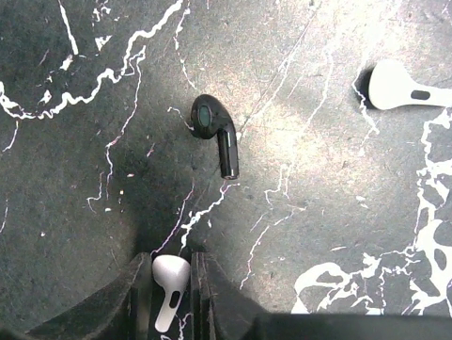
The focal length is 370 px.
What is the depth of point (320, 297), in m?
0.155
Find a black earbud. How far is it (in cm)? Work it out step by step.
Position in the image: (211, 120)
Edge pixels: (194, 100), (238, 164)
Apparent size = sqrt((238 - 194)**2 + (164 - 100)**2) = 78 px
True size ~ 2.9 cm
Depth = focal length * true size / apparent size = 370 * 2.9 / 78 = 13.8 cm
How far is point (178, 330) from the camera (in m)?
0.160
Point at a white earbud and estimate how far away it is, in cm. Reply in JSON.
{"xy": [169, 268], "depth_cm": 14.7}
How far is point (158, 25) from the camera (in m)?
0.134
